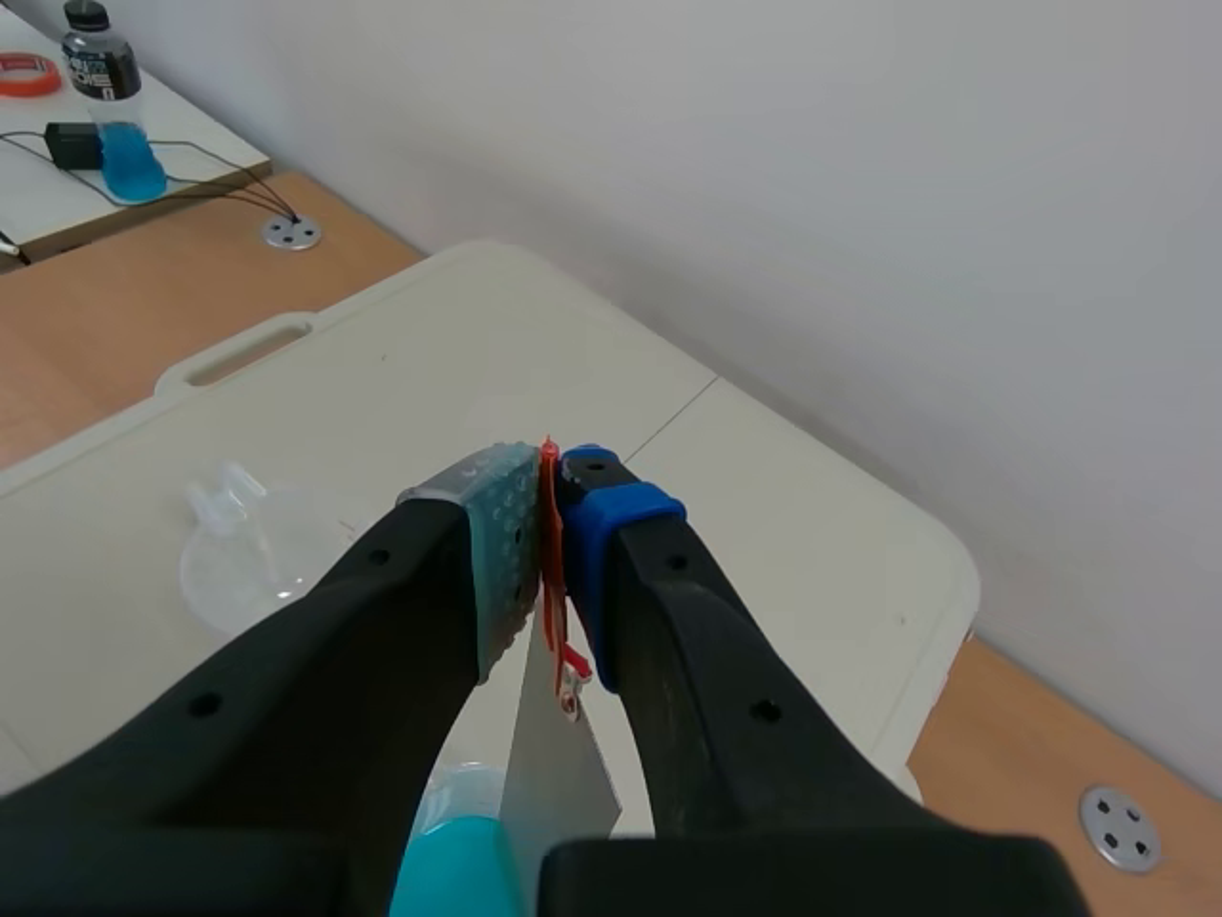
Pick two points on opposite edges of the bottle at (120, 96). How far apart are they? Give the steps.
True size ≈ 6.4 cm
Edges: (88, 107), (139, 90)
Size in the image = √((139 − 88)² + (107 − 90)²) = 54 px
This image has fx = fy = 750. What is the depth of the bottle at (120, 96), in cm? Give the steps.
Depth = focal length × true size ÷ size in the image = 750 × 6.4 ÷ 54 = 88.9 cm
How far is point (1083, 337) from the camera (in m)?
0.595
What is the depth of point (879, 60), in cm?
56.5
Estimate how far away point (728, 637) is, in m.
0.075
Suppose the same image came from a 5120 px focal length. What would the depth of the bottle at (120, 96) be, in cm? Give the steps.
Depth = focal length × true size ÷ size in the image = 5120 × 6.4 ÷ 54 = 606.8 cm
